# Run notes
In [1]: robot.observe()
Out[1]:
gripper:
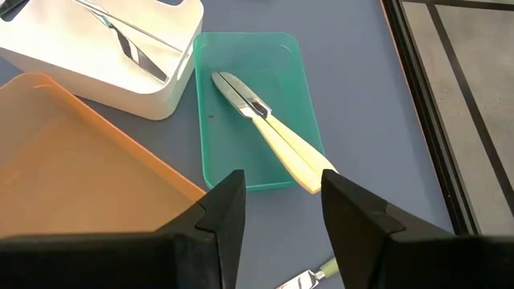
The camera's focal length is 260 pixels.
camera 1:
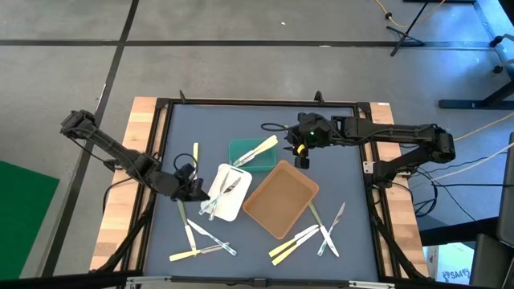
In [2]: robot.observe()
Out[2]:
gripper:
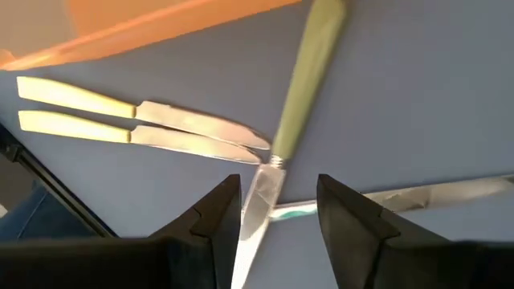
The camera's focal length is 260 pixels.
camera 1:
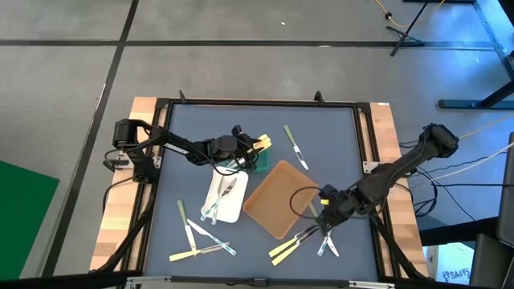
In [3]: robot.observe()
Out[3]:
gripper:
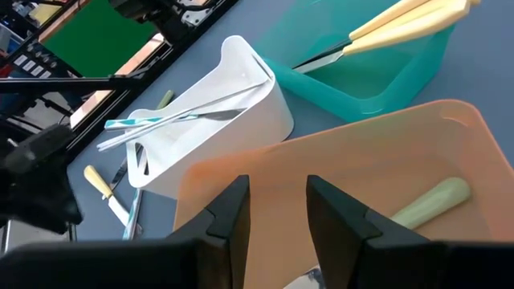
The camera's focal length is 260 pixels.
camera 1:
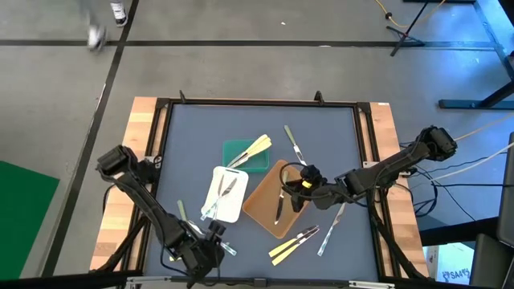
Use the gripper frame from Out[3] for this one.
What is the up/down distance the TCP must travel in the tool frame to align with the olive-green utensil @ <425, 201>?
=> Down 0.064 m
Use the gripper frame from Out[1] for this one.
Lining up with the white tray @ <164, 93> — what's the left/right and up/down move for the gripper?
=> Left 0.108 m; up 0.008 m
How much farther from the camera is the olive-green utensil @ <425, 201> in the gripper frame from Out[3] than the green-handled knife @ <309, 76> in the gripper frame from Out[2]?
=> 0.053 m
